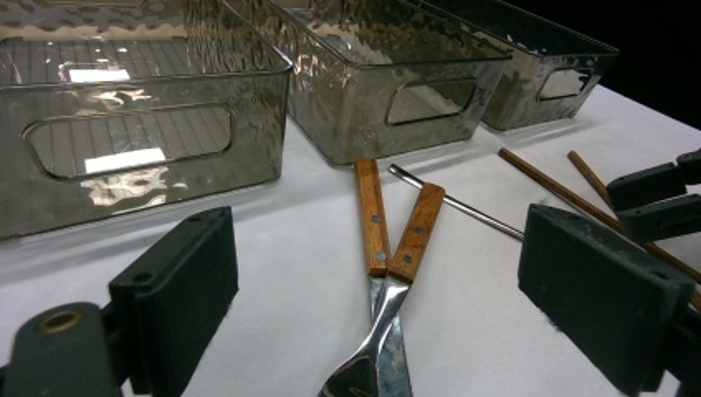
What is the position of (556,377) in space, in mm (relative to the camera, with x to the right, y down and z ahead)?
(96, 83, 164)

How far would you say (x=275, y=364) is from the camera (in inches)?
5.76

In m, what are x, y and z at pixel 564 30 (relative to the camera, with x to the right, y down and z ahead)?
(0.242, -0.188, 0.398)

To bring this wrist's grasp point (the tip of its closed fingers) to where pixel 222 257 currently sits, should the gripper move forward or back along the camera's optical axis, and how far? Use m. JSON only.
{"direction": "back", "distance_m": 0.025}

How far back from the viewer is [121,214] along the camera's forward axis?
0.184 meters

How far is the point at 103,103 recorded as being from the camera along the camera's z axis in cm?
14.8

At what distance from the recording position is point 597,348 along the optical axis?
73 mm

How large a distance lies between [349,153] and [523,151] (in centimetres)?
17.9

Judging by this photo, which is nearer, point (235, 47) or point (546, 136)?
point (235, 47)

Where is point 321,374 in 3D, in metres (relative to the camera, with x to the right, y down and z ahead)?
(-0.011, 0.073, 0.147)

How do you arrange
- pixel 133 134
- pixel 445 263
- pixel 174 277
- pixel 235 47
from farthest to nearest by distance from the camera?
pixel 235 47
pixel 445 263
pixel 133 134
pixel 174 277

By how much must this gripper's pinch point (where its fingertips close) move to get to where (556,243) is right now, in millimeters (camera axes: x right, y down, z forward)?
(37, 4, -30)

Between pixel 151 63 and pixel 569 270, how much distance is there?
363mm

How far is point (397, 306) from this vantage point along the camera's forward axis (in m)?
0.166

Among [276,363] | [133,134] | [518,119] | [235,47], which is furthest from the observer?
[518,119]

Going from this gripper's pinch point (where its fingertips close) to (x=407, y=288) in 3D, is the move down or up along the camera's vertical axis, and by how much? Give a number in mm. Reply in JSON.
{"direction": "down", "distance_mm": 36}

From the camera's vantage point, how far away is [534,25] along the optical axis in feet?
1.401

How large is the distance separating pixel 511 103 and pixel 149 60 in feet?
1.097

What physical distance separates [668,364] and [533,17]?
470mm

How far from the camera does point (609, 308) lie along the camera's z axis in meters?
0.069

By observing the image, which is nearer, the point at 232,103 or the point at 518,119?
the point at 232,103

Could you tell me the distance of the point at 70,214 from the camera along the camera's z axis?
170 mm

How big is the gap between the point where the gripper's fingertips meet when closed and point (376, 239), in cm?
8.6

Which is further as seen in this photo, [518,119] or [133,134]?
[518,119]

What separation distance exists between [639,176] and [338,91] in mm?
212

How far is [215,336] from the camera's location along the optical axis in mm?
150
